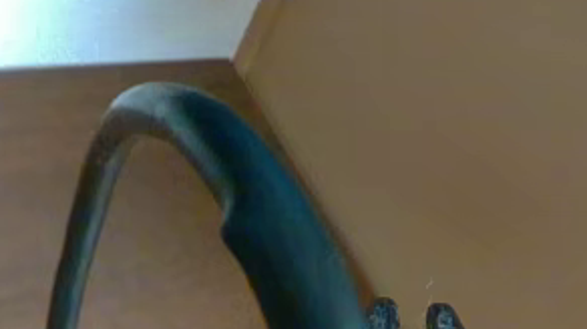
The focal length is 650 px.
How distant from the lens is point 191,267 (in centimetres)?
74.5

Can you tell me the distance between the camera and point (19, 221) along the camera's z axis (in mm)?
708

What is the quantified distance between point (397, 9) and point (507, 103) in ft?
0.61

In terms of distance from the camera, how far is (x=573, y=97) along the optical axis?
561 mm

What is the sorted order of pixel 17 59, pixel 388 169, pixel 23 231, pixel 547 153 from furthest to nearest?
1. pixel 17 59
2. pixel 388 169
3. pixel 23 231
4. pixel 547 153

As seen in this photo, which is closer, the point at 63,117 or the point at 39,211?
the point at 39,211

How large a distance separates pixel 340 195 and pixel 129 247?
257 millimetres

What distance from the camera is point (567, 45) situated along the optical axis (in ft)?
1.84

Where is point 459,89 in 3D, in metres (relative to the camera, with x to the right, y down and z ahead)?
(0.175, -0.079, 0.669)

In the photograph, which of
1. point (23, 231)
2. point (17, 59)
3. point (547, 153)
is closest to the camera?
point (547, 153)

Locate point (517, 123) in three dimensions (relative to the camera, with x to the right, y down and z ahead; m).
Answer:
(0.220, -0.040, 0.616)

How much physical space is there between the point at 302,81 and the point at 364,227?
0.22 m

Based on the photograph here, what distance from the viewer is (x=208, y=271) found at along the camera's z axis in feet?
2.46

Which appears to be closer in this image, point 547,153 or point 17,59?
point 547,153

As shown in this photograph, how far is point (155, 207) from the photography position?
2.553 ft

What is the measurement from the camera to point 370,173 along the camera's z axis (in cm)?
79.4

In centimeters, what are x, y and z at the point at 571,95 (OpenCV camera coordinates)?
(25.5, -6.2, 56.3)

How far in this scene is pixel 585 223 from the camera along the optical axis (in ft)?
1.86

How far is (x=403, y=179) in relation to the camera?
0.75m

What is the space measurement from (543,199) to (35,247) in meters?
0.49

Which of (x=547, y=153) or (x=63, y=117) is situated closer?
(x=547, y=153)

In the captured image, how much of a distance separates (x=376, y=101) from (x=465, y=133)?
13.9 cm
